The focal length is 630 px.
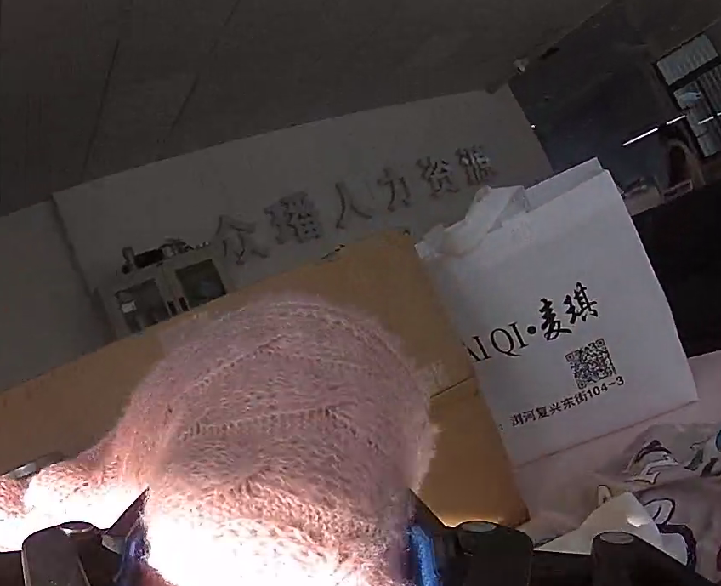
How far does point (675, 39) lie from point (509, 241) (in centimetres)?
575.7

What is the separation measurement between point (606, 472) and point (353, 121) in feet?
15.75

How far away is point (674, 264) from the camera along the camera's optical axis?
1.59 m

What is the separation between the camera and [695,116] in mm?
5159

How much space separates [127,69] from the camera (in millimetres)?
2897

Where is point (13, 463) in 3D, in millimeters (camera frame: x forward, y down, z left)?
(390, 119, 244)

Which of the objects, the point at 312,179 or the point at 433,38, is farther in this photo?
the point at 312,179

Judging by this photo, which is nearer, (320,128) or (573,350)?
(573,350)

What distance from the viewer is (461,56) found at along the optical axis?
4696mm

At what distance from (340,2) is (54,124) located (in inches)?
65.84

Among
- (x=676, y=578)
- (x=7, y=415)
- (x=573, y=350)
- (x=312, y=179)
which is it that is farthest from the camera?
(x=312, y=179)

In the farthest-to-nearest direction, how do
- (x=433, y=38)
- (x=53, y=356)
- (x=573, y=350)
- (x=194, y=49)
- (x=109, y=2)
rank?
1. (x=433, y=38)
2. (x=53, y=356)
3. (x=194, y=49)
4. (x=109, y=2)
5. (x=573, y=350)

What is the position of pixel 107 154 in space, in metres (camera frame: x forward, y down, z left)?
(3.678, -0.890, 1.547)

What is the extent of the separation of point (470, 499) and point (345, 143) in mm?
4614

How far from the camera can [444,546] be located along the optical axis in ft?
0.30

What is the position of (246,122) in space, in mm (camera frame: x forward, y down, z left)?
(4263, -1189, 768)

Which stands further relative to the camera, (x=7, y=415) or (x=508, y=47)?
(x=508, y=47)

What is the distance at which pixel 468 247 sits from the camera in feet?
1.89

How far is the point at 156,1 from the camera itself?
8.152ft

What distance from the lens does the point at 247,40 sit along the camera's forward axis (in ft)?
10.52

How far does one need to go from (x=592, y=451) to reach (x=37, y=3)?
245.2 centimetres

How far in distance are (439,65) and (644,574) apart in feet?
16.37

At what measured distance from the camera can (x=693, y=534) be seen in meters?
0.32
